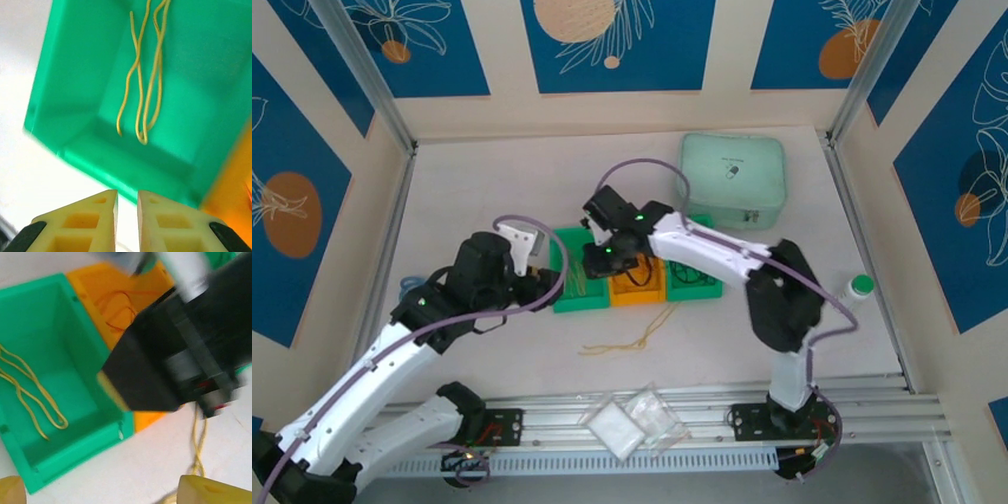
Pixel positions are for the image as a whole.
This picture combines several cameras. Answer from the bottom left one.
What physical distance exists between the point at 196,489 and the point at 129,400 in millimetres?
110

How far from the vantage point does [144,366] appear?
0.168 m

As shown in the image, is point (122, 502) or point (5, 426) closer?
point (5, 426)

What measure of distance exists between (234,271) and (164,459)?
23.6cm

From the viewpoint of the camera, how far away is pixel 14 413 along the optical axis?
28.2 centimetres

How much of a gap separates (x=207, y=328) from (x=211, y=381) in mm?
28

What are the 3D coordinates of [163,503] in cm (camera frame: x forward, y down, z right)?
(30.5, 14.0, 4.1)

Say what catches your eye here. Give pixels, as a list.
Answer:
- thin pale yellow cable (23,388)

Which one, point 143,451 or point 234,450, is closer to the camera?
point 143,451

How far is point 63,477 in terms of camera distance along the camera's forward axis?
0.279 m

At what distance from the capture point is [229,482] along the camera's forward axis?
347 mm

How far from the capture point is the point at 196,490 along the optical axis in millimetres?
79

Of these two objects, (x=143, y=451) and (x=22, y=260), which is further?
(x=22, y=260)

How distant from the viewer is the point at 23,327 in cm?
30.2

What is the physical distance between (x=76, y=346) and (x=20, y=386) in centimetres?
7.6

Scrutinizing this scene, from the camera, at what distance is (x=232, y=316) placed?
14.3 centimetres

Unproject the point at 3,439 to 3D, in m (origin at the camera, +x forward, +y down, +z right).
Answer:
(0.201, 0.047, -0.095)

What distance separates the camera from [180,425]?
1.156 ft
